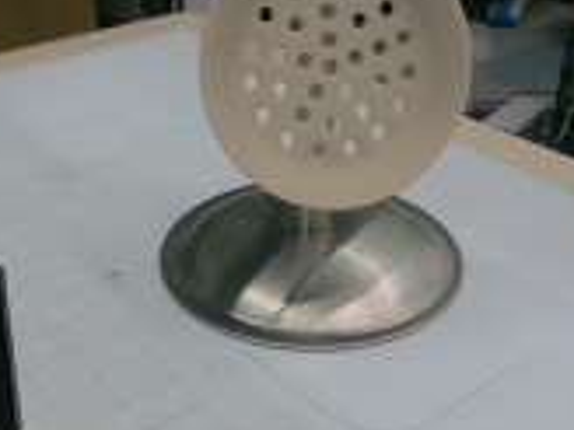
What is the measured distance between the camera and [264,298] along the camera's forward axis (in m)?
0.34

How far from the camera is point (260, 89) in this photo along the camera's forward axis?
323 mm

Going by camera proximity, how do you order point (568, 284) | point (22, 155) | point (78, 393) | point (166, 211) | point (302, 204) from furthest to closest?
point (22, 155) > point (166, 211) > point (568, 284) > point (302, 204) > point (78, 393)

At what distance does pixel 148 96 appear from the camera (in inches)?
22.11

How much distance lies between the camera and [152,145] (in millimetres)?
488

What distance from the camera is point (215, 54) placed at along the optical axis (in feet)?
1.03

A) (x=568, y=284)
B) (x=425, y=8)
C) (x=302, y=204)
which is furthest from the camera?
(x=568, y=284)

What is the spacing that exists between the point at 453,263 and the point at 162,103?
0.27 metres

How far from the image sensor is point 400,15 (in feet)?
1.04

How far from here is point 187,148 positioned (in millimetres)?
484

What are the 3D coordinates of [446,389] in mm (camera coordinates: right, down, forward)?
(62, 69, 300)

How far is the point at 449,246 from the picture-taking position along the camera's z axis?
1.254ft

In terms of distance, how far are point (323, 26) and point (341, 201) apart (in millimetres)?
73

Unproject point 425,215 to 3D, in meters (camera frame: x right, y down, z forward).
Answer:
(0.072, 0.001, 0.408)

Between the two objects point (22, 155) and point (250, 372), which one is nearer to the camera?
point (250, 372)

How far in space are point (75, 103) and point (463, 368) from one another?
357 millimetres

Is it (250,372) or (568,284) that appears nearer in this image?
(250,372)

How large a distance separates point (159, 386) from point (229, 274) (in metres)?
0.07

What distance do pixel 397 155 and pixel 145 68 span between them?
1.089 feet

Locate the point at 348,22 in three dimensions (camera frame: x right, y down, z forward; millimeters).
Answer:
(24, -77, 316)

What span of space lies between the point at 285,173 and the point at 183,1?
1.21m

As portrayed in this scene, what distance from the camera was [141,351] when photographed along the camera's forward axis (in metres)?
0.32
